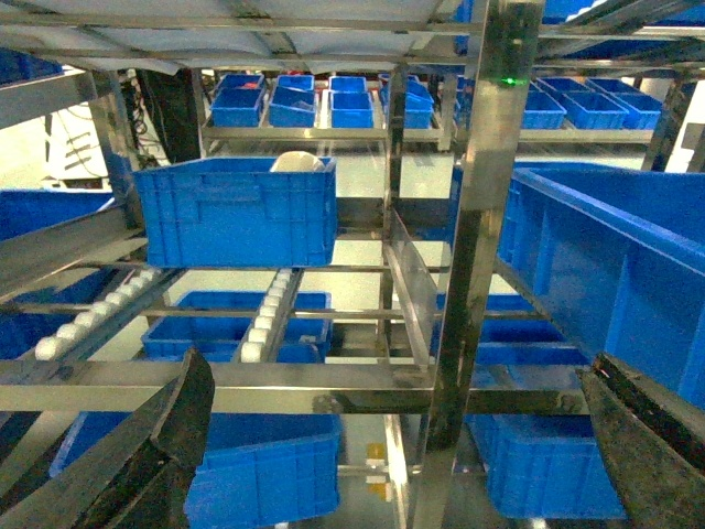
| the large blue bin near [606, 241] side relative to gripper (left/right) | Right. |
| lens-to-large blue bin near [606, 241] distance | 45.0 centimetres. |
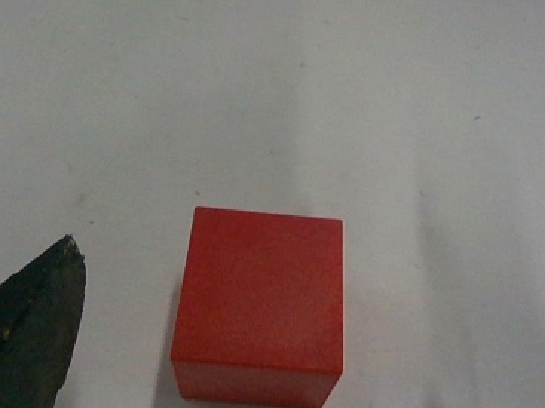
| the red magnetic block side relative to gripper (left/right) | Left. |
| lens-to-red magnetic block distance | 11.7 centimetres. |
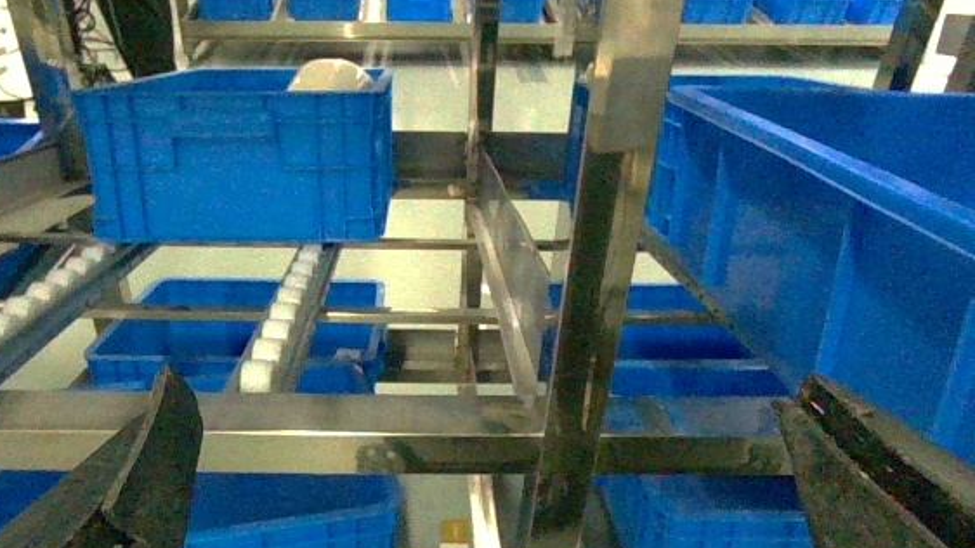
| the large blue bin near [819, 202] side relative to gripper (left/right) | Right. |
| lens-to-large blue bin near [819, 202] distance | 44.6 centimetres. |
